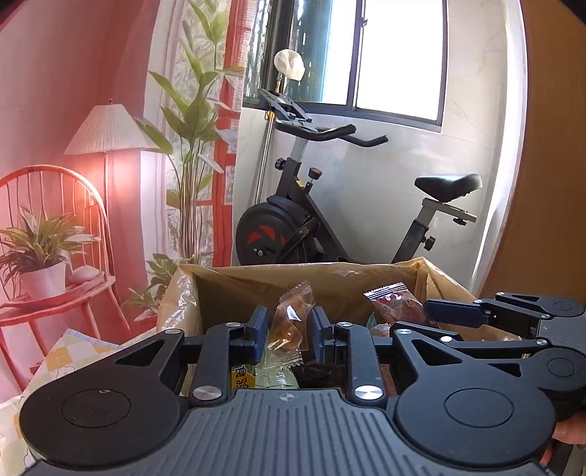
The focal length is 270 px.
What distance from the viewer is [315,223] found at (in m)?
1.127

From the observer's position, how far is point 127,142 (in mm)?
591

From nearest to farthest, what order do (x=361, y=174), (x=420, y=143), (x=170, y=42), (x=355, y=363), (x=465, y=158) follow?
(x=355, y=363) → (x=170, y=42) → (x=465, y=158) → (x=420, y=143) → (x=361, y=174)

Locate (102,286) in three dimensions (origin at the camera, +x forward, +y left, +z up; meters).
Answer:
(0.649, 0.531, -0.108)

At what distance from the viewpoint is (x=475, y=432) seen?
38 millimetres

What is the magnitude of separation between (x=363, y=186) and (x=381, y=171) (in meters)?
0.117

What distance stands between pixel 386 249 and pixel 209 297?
1.125m

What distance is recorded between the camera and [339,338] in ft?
0.348

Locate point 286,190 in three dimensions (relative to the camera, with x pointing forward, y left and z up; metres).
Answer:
(1.181, 0.007, 0.251)

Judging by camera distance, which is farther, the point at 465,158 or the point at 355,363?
the point at 465,158

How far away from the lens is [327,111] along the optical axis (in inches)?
52.03

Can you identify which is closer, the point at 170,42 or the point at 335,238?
the point at 170,42

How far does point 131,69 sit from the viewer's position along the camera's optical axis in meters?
0.506

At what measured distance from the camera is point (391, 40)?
1044mm

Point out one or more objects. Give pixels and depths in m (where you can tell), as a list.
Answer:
- wooden panel (549, 183)
- checked flower cloth (70, 352): 0.356 m
- potted plant (40, 256)
- floor lamp (108, 132): 0.533 m
- open cardboard box (256, 289): 0.290 m
- exercise bike (311, 220): 1.125 m

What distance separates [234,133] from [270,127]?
0.606m

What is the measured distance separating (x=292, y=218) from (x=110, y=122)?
821 mm

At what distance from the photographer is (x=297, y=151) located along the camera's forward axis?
1093mm
